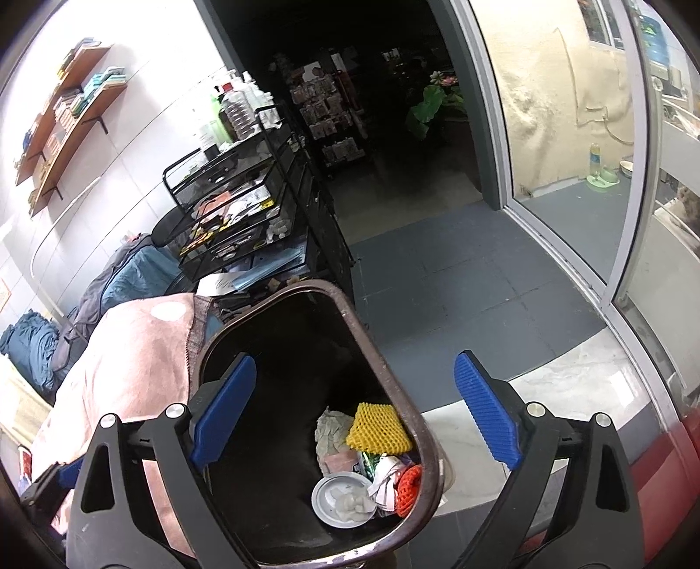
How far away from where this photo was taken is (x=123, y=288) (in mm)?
820

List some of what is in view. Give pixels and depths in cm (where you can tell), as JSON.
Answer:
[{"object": "glass sliding door", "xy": [568, 175]}, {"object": "yellow foam net", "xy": [378, 426]}, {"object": "round white lid", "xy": [343, 499], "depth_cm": 30.9}, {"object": "orange foam net", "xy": [408, 486]}, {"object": "pink spotted cloth", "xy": [145, 350], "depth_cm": 28.1}]

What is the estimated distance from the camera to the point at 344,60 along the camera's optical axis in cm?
233.3

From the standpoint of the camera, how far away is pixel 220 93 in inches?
22.04

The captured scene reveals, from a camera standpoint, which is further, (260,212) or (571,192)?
(571,192)

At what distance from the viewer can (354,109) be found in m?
2.71

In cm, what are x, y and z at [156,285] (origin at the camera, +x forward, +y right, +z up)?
(101.9, -93.3, -1.3)

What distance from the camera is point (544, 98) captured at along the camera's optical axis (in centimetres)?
86.7

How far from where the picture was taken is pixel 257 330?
0.34 m

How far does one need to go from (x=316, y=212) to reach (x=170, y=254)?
2.914ft

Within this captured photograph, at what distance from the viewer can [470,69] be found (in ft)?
2.74

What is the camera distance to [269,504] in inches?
9.02

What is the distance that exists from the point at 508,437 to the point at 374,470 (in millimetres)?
341

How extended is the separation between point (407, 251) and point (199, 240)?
1.02 meters

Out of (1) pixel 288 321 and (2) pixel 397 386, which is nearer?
(2) pixel 397 386

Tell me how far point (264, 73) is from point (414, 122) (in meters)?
2.01

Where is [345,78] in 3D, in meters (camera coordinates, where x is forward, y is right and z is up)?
(2.486, -0.114, 2.385)

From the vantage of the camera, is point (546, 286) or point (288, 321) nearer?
point (288, 321)
